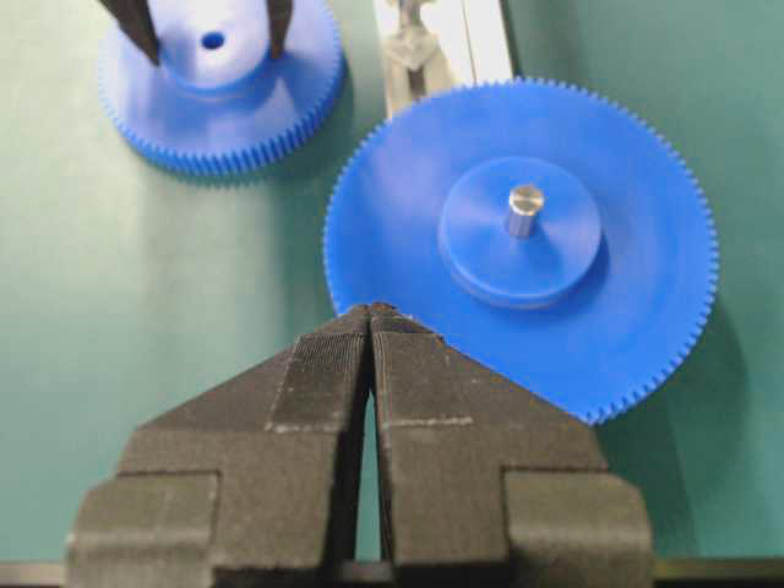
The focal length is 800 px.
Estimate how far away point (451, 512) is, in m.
0.076
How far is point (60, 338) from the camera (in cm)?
36.0
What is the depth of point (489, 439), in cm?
8.7
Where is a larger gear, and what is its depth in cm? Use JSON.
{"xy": [586, 309], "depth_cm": 29.6}
